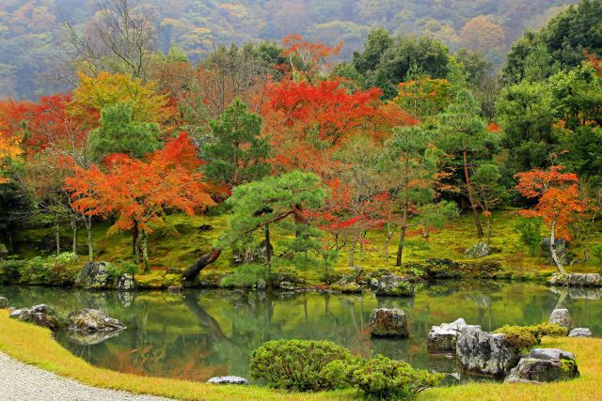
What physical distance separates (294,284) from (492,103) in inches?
1104

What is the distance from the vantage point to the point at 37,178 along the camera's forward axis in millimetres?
26688

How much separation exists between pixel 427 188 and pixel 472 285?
4717 mm

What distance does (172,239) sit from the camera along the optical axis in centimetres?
2845

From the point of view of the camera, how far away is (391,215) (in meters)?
26.7

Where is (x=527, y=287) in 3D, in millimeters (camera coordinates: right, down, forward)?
(9397, 3634, 22984)

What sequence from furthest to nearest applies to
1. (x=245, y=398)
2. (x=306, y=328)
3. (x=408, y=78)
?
1. (x=408, y=78)
2. (x=306, y=328)
3. (x=245, y=398)

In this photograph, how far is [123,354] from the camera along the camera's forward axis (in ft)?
42.8

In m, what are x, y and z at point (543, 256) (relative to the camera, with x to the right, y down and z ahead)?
(11.74, 2.73, 26.81)

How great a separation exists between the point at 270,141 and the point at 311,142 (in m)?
2.67

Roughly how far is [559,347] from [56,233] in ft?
77.3

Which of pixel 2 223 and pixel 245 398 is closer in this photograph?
pixel 245 398

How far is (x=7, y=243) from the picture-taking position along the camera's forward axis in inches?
1129

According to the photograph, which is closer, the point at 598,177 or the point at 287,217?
the point at 287,217

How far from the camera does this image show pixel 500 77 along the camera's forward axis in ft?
151

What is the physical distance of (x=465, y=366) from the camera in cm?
1120

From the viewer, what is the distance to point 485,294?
850 inches

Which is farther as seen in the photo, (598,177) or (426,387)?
(598,177)

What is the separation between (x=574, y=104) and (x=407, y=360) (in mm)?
24329

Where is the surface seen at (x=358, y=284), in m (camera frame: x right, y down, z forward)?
(2.41, 3.49, 23.05)

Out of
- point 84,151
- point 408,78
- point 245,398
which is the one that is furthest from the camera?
point 408,78

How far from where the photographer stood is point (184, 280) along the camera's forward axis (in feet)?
77.8

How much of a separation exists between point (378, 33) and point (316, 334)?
1610 inches
